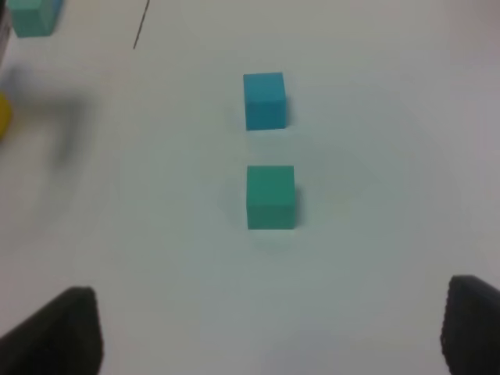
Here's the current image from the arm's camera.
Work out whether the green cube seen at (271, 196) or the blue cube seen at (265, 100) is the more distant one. It would be the blue cube.
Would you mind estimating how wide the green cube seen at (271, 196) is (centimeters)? Looks like 4.0 centimeters.
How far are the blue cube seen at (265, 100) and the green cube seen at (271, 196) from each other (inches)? Roughly 4.4 inches.
